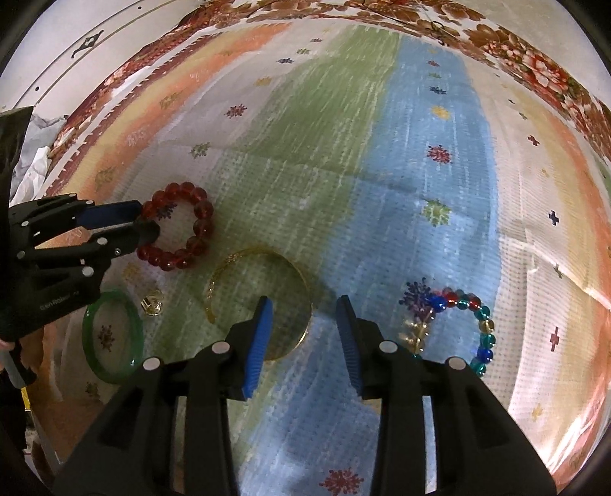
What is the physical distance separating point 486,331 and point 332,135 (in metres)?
0.178

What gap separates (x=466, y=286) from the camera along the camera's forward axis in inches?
4.64

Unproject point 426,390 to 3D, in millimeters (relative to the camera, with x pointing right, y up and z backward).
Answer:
(43, -51, -63)

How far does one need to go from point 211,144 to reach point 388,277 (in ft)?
0.577

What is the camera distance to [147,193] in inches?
6.60

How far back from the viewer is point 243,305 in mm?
129

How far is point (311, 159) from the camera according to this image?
0.532 feet

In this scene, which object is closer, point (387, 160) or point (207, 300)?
point (207, 300)

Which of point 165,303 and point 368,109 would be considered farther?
point 368,109

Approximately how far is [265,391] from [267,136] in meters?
0.183

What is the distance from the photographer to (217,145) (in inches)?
7.03

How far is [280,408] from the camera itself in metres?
0.104

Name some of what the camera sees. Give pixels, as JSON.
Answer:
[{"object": "gold bangle", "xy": [259, 301]}, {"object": "multicoloured bead bracelet", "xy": [454, 324]}, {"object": "small gold ring", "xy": [152, 303]}, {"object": "green bangle", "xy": [112, 338]}]

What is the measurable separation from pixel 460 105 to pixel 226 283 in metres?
0.288

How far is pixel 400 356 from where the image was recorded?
0.070 meters

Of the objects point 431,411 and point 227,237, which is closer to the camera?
point 431,411

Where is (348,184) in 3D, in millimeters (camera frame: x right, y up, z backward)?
(29, 42, -151)

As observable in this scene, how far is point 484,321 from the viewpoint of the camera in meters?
0.108
